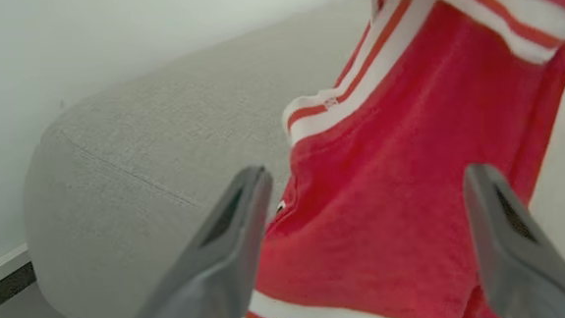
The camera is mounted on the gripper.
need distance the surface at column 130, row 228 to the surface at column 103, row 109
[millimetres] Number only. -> 144
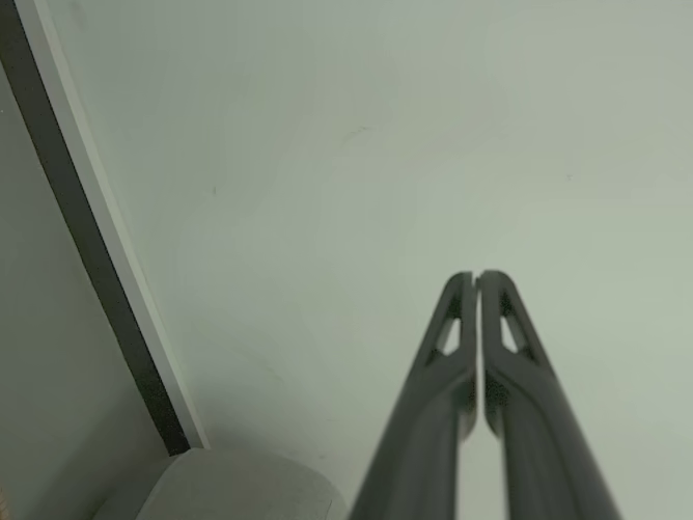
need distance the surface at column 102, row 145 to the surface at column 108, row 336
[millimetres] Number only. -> 285
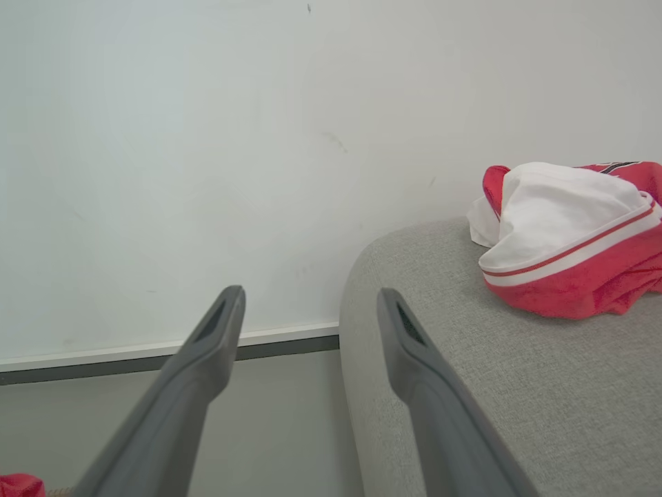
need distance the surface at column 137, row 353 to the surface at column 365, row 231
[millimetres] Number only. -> 523
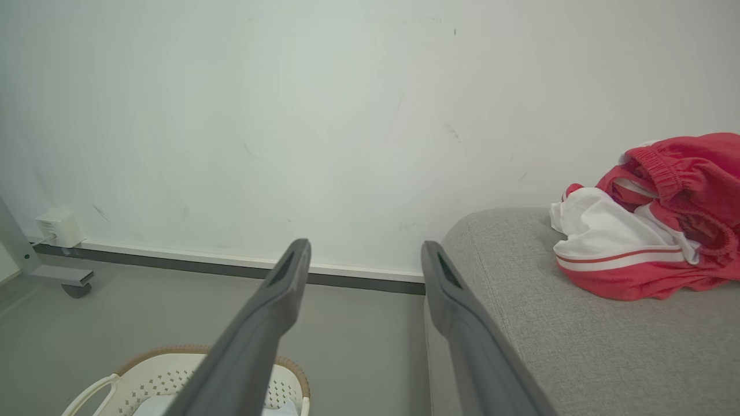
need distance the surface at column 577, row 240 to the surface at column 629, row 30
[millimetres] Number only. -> 429
